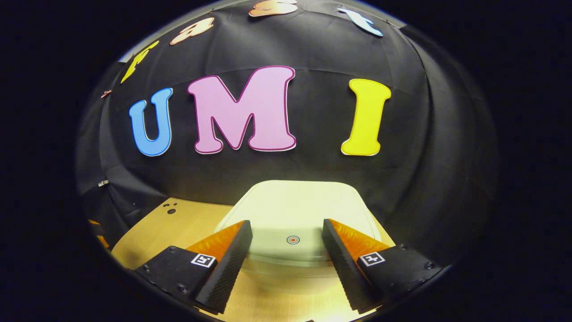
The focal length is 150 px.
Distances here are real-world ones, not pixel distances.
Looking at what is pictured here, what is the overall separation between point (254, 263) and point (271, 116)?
1.253 feet

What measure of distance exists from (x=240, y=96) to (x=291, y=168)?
303mm

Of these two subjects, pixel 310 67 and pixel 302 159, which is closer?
pixel 310 67

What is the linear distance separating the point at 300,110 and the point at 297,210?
308mm

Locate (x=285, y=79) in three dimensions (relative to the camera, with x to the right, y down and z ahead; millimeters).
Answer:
(-4, -267, 326)

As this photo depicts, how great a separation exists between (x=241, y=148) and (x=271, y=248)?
36.3cm

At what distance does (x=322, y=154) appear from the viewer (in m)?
0.450

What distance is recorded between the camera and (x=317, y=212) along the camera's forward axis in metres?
0.194

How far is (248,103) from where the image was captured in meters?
0.358

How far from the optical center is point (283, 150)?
43.6cm

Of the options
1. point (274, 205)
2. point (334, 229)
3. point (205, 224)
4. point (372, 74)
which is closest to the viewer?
point (334, 229)

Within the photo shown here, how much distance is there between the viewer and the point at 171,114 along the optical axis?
0.344 m

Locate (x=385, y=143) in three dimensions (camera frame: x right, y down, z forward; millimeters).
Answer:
(360, -92, 428)

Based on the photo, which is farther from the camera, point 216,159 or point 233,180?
point 233,180

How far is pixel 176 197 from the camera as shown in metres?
0.590

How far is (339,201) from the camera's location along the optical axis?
0.221 metres

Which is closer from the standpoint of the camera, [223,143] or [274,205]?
[274,205]

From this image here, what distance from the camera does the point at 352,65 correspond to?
0.981ft

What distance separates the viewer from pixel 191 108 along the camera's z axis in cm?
34.9

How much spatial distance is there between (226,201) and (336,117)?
0.567 m

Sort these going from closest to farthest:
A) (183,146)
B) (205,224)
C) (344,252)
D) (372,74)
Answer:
1. (344,252)
2. (372,74)
3. (183,146)
4. (205,224)

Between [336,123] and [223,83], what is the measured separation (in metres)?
0.364

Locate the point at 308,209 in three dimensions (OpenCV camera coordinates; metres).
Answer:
(0.031, 0.073, 0.202)
